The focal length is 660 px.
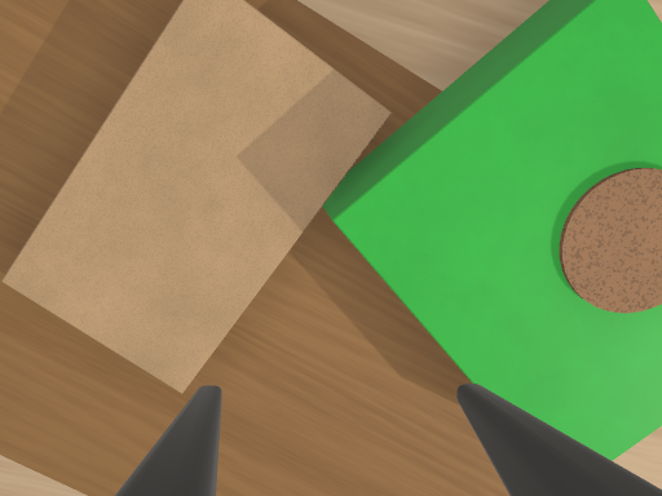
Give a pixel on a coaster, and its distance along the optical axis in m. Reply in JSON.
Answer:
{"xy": [635, 239], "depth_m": 0.410}

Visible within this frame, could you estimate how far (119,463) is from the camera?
48.5cm

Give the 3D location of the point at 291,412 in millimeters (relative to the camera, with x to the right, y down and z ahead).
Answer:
(-30, 123, 494)

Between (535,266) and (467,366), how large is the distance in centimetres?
7.3

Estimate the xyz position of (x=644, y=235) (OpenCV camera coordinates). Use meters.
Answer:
(0.180, -0.007, 0.410)

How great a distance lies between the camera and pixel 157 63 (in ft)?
1.265

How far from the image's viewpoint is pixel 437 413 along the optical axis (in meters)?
0.510

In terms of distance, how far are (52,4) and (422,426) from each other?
15.45 inches

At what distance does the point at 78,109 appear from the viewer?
0.418 metres

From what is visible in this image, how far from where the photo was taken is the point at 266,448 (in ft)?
1.635

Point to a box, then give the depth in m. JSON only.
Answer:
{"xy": [195, 185], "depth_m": 0.406}

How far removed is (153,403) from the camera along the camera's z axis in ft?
1.563

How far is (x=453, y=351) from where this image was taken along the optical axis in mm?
417

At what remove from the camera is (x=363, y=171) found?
16.74 inches
